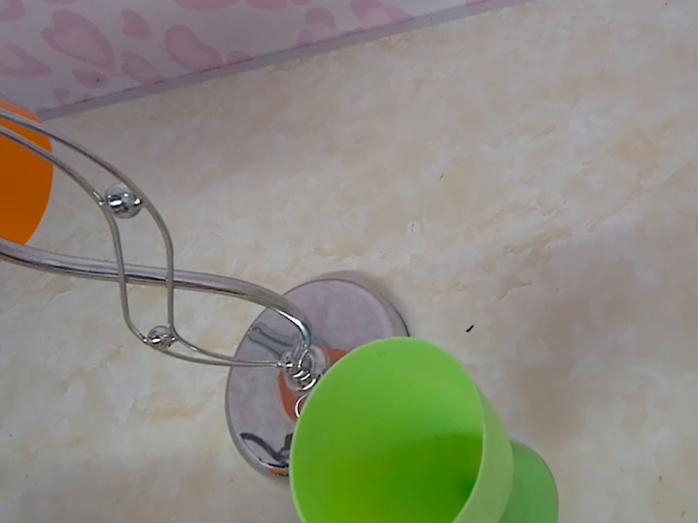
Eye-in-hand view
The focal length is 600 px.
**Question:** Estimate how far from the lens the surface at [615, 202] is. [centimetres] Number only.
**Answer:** 40.5

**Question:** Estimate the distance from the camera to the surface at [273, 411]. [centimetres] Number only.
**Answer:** 44.7

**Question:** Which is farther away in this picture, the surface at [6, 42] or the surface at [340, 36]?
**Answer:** surface at [6, 42]

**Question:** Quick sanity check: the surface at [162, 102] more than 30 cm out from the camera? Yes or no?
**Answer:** Yes.

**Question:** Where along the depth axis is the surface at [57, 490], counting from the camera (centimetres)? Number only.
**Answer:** 53.9

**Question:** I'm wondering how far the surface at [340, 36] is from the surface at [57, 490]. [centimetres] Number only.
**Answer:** 47.5

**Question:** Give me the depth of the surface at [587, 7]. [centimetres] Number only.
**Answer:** 49.9

